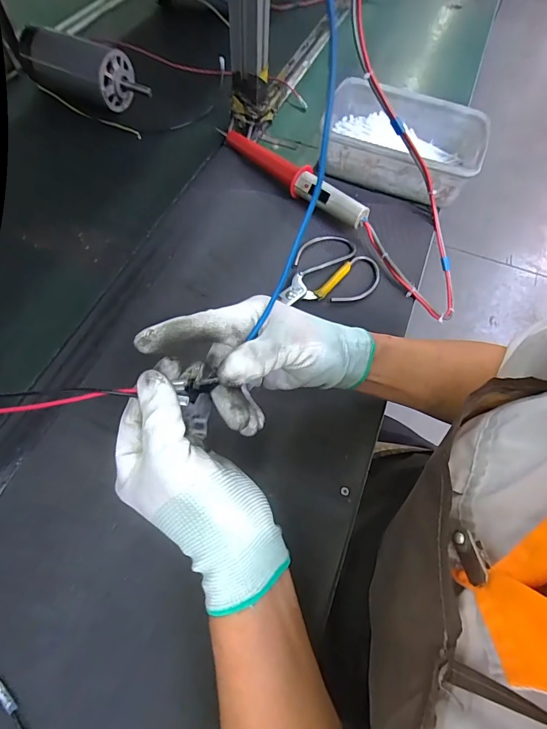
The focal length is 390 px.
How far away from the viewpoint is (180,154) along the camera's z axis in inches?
23.32

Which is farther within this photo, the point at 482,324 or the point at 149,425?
the point at 482,324

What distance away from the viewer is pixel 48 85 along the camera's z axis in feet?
2.072

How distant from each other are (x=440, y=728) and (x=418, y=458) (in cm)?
31.6

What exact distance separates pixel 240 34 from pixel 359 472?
1.896 ft

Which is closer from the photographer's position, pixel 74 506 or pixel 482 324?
pixel 74 506

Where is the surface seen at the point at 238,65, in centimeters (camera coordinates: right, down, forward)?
(-5.0, -41.8, 54.2)

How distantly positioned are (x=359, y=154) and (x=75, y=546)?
0.561m

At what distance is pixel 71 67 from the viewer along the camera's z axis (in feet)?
2.014

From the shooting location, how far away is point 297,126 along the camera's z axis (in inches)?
25.53

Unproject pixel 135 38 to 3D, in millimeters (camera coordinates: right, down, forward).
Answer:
(-343, -811, 961)

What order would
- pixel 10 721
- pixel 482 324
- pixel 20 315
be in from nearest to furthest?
pixel 10 721 → pixel 20 315 → pixel 482 324

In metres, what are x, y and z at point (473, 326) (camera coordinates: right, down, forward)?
(0.722, -0.136, 1.399)

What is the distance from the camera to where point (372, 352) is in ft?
1.080

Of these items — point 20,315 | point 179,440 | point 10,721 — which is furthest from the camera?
point 20,315

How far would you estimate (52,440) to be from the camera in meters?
0.370

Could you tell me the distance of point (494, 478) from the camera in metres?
0.222

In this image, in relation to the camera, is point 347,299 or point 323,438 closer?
point 323,438

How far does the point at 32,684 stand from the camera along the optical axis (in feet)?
0.933

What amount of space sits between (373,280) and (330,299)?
67mm

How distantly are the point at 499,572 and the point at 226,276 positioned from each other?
0.398m

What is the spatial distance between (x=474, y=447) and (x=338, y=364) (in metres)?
0.115

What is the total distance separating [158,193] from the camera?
539 mm
